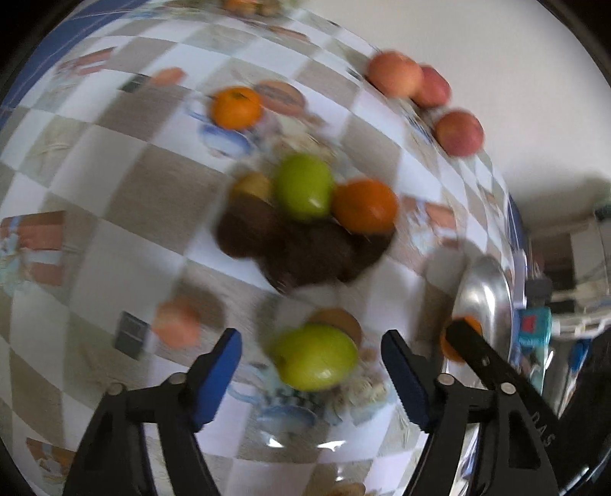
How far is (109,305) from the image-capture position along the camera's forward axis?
0.334ft

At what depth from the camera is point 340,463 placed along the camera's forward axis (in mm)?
152

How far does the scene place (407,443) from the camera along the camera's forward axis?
18.8 cm

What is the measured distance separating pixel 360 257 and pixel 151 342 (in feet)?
0.474

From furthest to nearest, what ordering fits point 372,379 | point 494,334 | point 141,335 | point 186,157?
point 494,334 > point 372,379 > point 186,157 > point 141,335

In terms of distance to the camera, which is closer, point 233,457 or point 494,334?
point 233,457

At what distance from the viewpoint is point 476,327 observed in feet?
0.430

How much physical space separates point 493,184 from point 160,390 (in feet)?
1.889

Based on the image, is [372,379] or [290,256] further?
[372,379]

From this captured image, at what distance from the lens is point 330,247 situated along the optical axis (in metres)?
0.137

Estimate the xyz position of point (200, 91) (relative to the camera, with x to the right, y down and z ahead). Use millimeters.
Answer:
(-91, -147, 137)

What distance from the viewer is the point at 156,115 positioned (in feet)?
0.401

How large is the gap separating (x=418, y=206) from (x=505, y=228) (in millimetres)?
339

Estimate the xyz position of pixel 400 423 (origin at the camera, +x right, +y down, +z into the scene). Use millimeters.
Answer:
(92, 156, 186)

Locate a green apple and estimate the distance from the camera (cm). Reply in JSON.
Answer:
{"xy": [315, 356], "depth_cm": 12.7}

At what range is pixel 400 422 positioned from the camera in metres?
0.186

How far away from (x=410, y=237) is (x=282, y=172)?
141mm

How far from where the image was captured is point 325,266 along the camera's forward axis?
0.137 m
